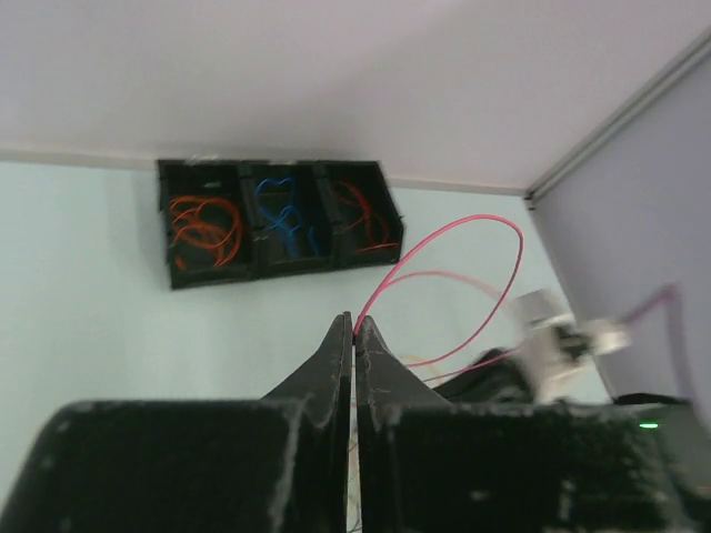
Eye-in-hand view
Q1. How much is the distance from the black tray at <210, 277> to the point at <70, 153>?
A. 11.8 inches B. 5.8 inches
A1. A. 11.8 inches

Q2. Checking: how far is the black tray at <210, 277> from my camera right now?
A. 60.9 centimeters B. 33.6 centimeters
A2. A. 60.9 centimeters

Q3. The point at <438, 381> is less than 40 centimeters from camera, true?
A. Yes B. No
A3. B. No

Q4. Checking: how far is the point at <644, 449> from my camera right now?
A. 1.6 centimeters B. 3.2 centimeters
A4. B. 3.2 centimeters

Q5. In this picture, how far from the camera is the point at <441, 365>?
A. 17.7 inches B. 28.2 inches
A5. B. 28.2 inches

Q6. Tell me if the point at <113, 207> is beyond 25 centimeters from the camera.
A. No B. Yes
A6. B. Yes

